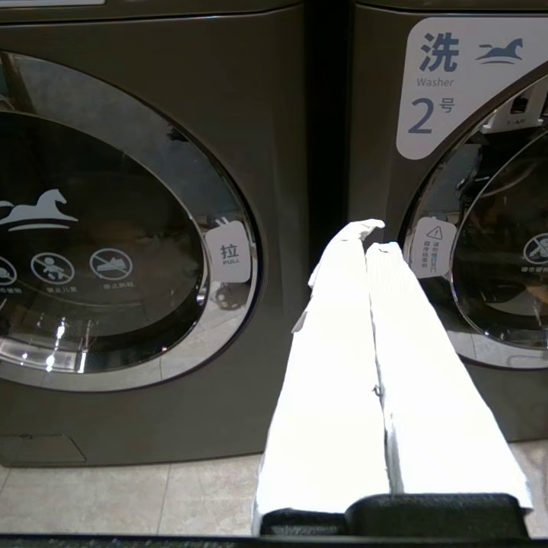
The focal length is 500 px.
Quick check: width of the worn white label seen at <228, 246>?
5.5 centimeters
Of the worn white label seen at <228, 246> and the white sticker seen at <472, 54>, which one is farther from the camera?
the worn white label
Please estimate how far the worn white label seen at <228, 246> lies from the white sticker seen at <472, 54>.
36.9 centimeters
